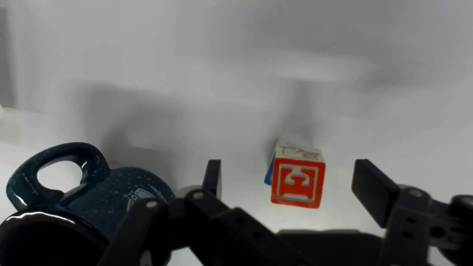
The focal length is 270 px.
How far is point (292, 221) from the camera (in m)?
0.234
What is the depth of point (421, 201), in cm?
11.1
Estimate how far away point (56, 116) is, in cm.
25.6
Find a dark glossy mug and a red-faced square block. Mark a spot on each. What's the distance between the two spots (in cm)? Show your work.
Dark glossy mug: at (64, 224), depth ≈ 16.2 cm
Red-faced square block: at (298, 174), depth ≈ 16.1 cm
Gap in the image plane ≈ 14.2 cm
Depth gap = 16.2 − 16.1 = 0.1 cm
Straight-line distance = √(gap in the image plane² + depth gap²) = √(14.2² + 0.1²) = 14.2 cm
